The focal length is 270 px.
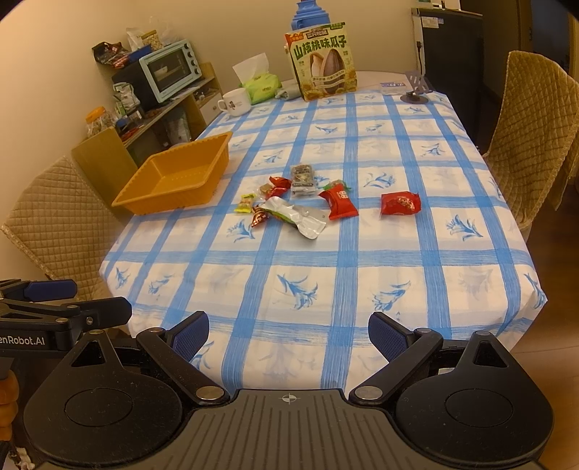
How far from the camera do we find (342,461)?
37 mm

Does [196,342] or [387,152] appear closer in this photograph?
[196,342]

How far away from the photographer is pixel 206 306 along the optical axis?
14.54 inches

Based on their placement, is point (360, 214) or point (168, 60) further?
point (168, 60)

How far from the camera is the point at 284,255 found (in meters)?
0.396

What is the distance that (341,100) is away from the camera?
739 mm

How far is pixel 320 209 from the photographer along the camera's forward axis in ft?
1.434

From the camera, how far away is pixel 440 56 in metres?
0.806

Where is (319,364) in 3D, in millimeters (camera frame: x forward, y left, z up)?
(283, -34, -128)

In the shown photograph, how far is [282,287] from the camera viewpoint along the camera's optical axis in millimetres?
361

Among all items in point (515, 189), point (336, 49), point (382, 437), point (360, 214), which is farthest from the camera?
point (515, 189)

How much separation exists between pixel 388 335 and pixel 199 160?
654 millimetres

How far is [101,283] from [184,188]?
2.782 ft

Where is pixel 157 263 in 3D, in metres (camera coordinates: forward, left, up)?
(0.455, 0.241, -0.024)

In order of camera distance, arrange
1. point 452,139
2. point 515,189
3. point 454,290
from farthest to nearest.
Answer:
point 515,189 → point 452,139 → point 454,290

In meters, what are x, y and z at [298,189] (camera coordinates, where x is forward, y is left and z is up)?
(0.459, -0.016, 0.104)

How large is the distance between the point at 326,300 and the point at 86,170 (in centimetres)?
137.9

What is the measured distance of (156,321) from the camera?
36.9 cm

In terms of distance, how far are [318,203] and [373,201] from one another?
9.2 centimetres

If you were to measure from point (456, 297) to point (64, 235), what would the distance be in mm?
1268

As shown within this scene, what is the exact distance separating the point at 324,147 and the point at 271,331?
0.422m

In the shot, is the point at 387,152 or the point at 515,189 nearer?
the point at 387,152

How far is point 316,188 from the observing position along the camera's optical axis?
462 millimetres
